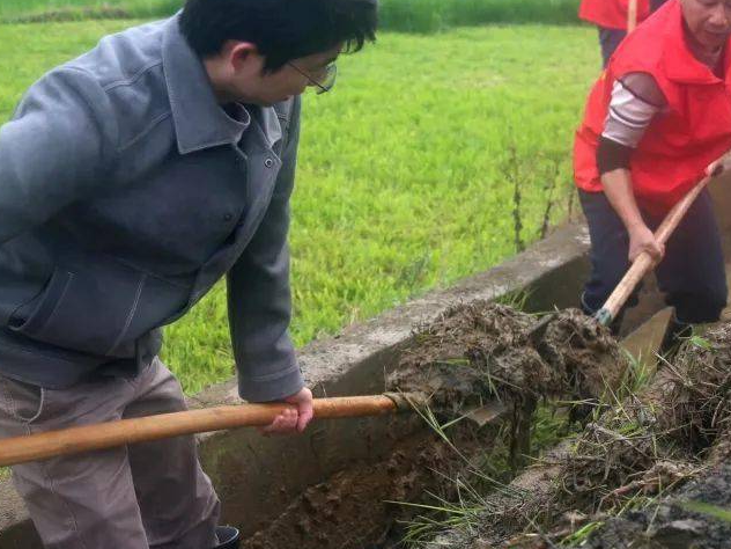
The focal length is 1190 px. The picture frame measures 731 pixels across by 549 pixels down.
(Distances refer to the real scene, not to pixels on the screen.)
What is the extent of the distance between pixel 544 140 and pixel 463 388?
12.8 feet

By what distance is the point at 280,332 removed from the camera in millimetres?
2613

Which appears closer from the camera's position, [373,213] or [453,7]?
[373,213]

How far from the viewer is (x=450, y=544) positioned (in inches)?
115

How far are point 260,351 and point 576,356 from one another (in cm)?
125

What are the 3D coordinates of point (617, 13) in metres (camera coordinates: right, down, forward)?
(1.28, -1.33, 6.05)

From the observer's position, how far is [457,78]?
31.8 feet

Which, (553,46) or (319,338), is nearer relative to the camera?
(319,338)

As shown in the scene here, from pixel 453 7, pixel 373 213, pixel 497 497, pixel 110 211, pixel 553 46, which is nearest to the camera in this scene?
pixel 110 211

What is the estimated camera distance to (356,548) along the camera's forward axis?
11.3 ft

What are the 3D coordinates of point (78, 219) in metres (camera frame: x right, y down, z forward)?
(-0.50, -0.10, 2.07)

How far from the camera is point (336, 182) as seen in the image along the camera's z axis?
5980 millimetres

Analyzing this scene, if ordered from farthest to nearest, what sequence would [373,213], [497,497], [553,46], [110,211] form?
[553,46], [373,213], [497,497], [110,211]

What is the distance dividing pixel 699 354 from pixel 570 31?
36.2 feet

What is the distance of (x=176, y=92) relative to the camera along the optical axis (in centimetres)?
205

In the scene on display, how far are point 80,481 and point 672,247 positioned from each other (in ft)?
8.03

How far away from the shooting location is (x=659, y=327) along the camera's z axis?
4839 millimetres

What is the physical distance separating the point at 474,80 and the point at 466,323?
640cm

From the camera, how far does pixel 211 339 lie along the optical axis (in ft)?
12.8

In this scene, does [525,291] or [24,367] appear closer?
[24,367]

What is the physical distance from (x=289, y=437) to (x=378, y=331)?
51 cm

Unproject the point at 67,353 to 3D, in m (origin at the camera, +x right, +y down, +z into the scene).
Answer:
(-0.55, 0.15, 2.21)

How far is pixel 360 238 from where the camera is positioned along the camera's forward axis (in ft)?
16.7
